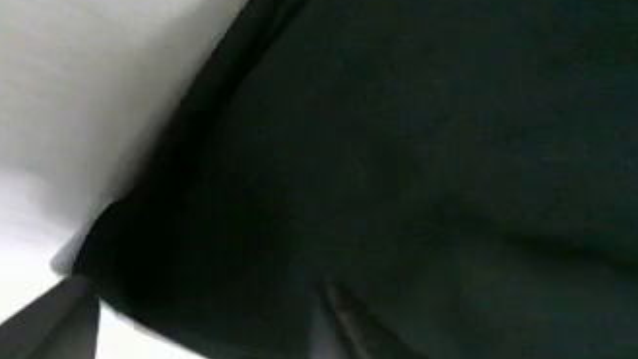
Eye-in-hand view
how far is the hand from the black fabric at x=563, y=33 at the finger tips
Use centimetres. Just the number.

9.0

